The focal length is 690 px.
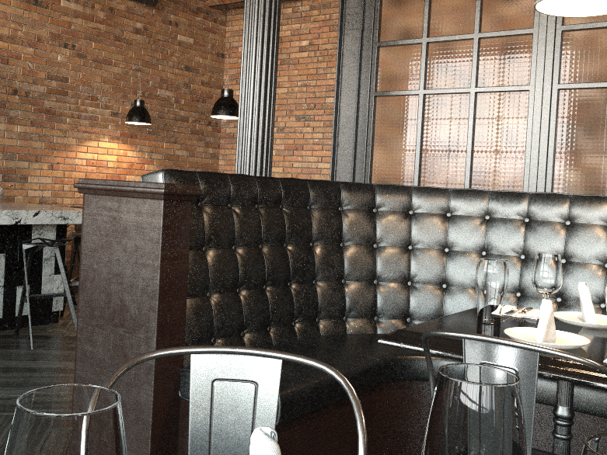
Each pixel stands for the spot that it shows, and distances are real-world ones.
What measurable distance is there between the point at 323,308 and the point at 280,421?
101 cm

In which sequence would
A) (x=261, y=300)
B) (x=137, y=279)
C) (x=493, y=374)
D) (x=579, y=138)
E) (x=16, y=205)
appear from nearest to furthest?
(x=493, y=374) → (x=137, y=279) → (x=261, y=300) → (x=579, y=138) → (x=16, y=205)

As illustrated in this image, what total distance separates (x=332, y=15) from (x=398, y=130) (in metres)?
4.61

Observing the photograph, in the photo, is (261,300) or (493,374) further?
(261,300)

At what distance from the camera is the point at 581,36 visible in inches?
139

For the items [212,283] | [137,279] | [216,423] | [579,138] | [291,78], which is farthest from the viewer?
[291,78]

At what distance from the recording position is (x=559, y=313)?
2473 mm

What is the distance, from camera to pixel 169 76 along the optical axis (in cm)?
844

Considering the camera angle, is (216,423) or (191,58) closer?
(216,423)

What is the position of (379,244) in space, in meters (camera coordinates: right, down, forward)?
(0.37, 0.08, 3.37)

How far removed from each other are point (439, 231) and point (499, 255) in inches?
11.7

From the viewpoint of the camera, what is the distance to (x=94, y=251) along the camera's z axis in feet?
8.30

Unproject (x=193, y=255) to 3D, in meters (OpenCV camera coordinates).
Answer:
(-0.41, 0.10, 2.58)

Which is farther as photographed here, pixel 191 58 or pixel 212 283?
pixel 191 58

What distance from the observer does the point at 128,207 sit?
95.5 inches

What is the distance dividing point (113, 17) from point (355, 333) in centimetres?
579

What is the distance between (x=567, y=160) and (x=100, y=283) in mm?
2419

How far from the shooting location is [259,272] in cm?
289

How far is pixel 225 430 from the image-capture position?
1292 millimetres

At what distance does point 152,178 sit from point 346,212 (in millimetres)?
1096

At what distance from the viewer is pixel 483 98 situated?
3820 mm

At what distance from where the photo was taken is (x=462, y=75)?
3.88 metres

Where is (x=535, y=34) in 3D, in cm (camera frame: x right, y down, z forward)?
(122, -102, 364)
